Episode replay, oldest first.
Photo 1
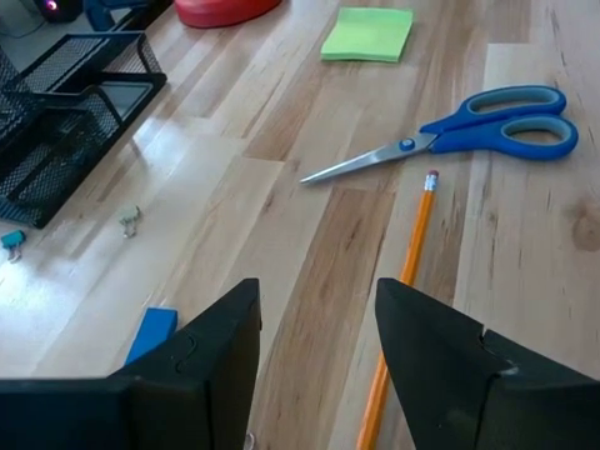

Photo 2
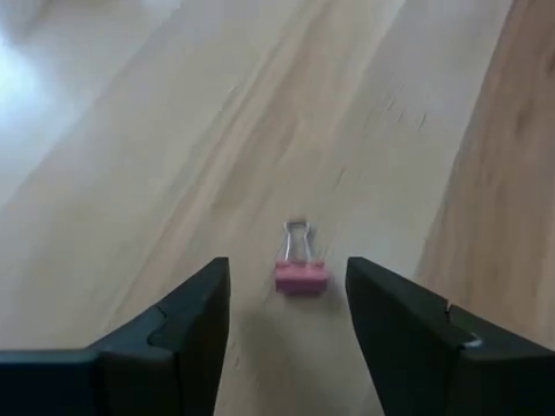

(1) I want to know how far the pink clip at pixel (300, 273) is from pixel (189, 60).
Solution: 100 millimeters
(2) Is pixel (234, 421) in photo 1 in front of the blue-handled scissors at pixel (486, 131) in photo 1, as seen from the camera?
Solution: Yep
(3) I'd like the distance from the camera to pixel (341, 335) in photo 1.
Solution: 218 millimeters
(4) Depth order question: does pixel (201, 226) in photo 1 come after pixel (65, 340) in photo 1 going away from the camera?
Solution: Yep
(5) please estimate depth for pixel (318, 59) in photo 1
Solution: 400 millimeters
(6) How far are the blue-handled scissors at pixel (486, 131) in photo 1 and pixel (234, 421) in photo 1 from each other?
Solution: 268 millimeters
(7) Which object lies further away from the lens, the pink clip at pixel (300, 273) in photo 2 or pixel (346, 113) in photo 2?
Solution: Pixel (346, 113) in photo 2
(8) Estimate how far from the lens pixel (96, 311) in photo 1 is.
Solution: 255 millimeters
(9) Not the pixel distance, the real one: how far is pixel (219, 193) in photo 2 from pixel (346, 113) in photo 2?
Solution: 59 millimeters
